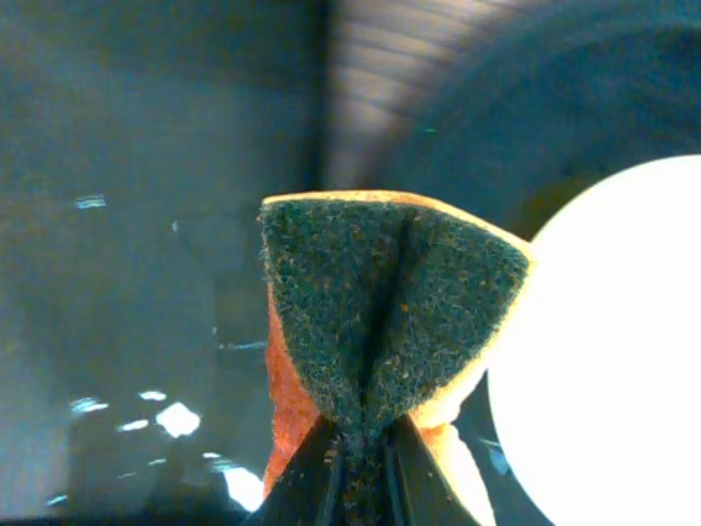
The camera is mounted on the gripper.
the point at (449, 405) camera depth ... 3.4 in
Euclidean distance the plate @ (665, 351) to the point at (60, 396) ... 10.5 in
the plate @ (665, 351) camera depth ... 8.4 in
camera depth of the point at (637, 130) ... 9.0 in
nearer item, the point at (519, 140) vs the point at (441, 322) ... the point at (441, 322)
